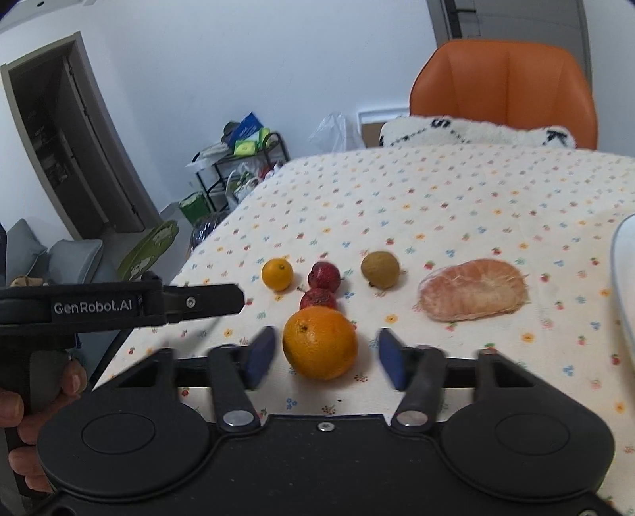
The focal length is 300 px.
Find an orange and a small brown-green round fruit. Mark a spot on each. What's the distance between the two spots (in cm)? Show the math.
Orange: at (318, 337), depth ≈ 14.9 cm
Small brown-green round fruit: at (380, 267), depth ≈ 19.7 cm
Difference across the image ≈ 5.3 cm
Depth difference = 19.7 - 14.9 = 4.8 cm
Straight-line distance = √(difference across the image² + depth difference²) = √(5.3² + 4.8²) = 7.2 cm
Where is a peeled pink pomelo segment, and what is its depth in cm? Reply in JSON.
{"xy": [475, 289], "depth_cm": 16.3}
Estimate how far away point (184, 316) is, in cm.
13.3
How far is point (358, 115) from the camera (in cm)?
151.1
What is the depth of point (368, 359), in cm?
16.7
